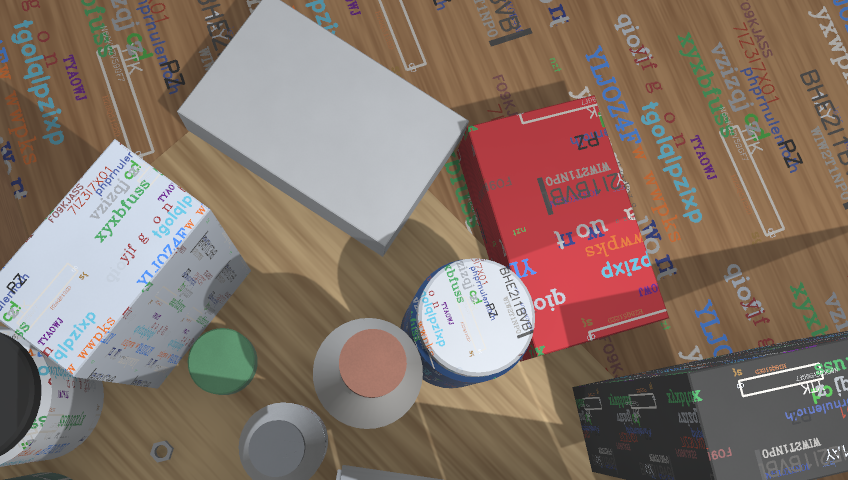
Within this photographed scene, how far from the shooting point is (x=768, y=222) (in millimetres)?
660

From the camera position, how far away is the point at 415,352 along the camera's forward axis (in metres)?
0.473

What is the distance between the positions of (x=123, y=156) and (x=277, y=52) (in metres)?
0.201

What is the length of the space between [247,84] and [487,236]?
0.198m

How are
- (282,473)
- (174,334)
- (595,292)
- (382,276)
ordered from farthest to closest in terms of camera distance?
1. (382,276)
2. (595,292)
3. (174,334)
4. (282,473)

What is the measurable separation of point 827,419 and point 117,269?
348 mm

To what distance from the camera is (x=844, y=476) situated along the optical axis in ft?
2.055

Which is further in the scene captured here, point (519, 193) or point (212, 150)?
point (212, 150)

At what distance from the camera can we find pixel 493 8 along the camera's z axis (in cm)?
67.5

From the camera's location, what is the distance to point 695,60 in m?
0.681

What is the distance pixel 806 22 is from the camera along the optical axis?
69.6 centimetres

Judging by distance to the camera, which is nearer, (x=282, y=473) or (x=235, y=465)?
(x=282, y=473)

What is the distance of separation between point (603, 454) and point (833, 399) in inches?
7.47

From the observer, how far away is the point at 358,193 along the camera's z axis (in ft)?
1.947

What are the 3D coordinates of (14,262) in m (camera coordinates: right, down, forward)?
(-0.198, 0.011, 0.420)

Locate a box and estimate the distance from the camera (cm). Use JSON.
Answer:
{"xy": [323, 123], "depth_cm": 60.1}

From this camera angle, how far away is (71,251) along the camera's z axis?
42.3 centimetres

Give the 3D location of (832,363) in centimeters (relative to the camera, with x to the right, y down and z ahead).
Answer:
(19.6, 5.9, 41.7)
